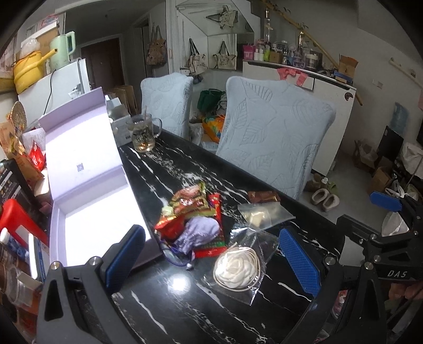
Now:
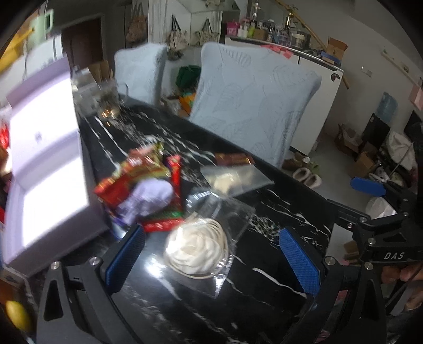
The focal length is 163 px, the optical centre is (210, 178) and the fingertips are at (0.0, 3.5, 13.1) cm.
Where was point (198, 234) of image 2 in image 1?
[239, 259]
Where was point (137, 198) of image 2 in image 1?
[192, 233]
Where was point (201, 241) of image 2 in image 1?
[241, 264]
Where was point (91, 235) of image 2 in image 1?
[148, 260]
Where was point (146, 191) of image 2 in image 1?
[199, 227]
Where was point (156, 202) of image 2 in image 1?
[207, 236]
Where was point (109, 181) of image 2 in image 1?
[166, 218]
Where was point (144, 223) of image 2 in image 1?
[196, 251]
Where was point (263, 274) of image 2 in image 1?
[285, 287]
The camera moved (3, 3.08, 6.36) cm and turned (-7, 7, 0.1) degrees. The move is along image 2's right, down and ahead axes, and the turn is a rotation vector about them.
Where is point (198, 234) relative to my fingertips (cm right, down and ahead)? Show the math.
In image 1: (239, 259)
Lens distortion: too large to triangulate
Depth ≈ 18.0 cm
Right of the camera ≈ -1.4 cm
Down from the camera ≈ 6.5 cm
From the fingertips = (right, down, depth) - fingertips = (-1.4, 6.5, 18.0) - (0.0, 3.5, 13.1) = (-1.4, 3.0, 4.9) cm
Would the fingertips close on that exact spot? no
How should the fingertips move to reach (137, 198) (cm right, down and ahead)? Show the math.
In image 1: (192, 233)
Lens distortion: too large to triangulate
Depth ≈ 17.7 cm
Right of the camera ≈ -8.6 cm
Down from the camera ≈ 2.3 cm
From the fingertips = (right, down, depth) - fingertips = (-8.6, 2.3, 17.7) - (0.0, 3.5, 13.1) = (-8.6, -1.2, 4.6) cm
Would the fingertips close on that exact spot? no
